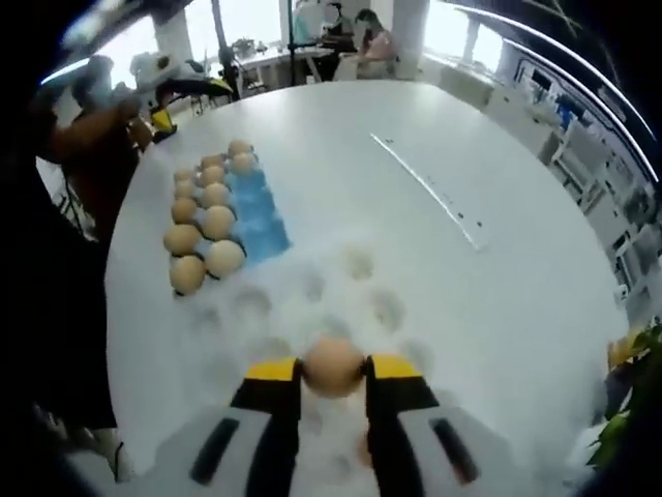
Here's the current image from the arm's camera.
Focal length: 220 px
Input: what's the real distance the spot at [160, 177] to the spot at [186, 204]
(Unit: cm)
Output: 24.7 cm.
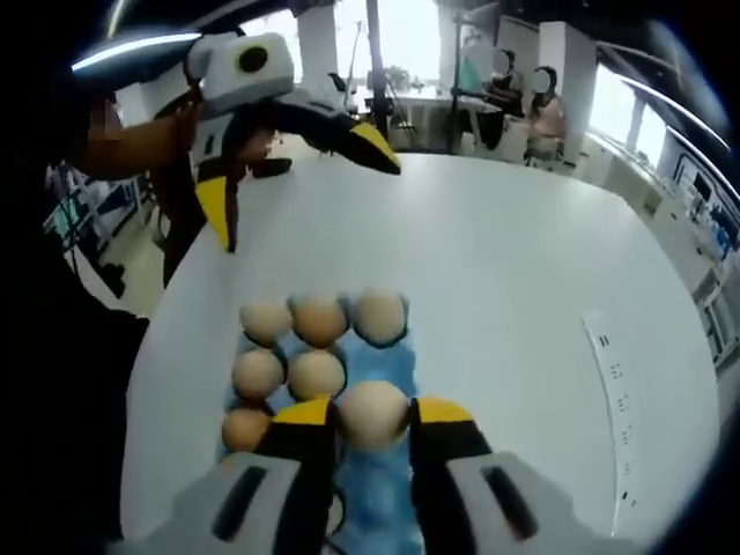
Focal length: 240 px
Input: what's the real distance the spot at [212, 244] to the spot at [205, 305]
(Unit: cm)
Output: 13.4 cm.
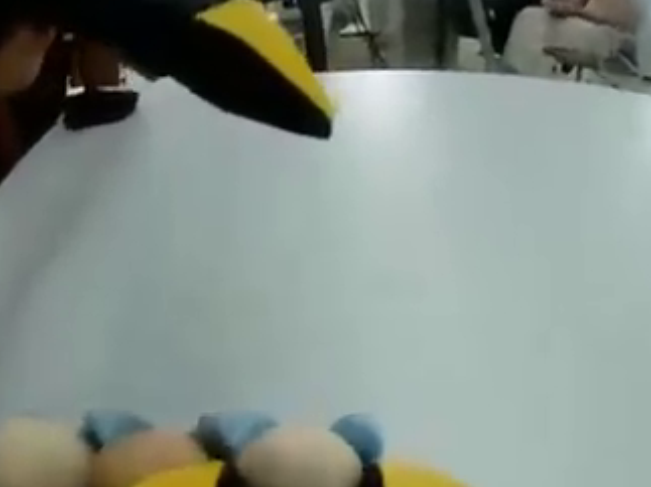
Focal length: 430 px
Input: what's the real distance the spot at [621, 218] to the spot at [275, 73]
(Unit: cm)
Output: 27.4 cm.
